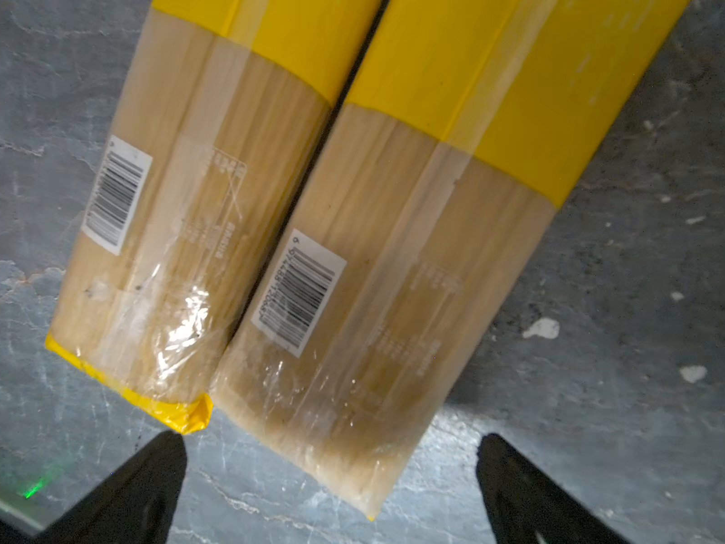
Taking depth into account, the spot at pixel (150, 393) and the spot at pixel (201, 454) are 0.052 meters apart.
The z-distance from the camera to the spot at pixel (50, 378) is 0.153 meters.
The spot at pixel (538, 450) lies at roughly 0.132 meters from the camera.
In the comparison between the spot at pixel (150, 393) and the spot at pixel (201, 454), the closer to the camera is the spot at pixel (150, 393).
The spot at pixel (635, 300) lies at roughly 0.125 meters from the camera.
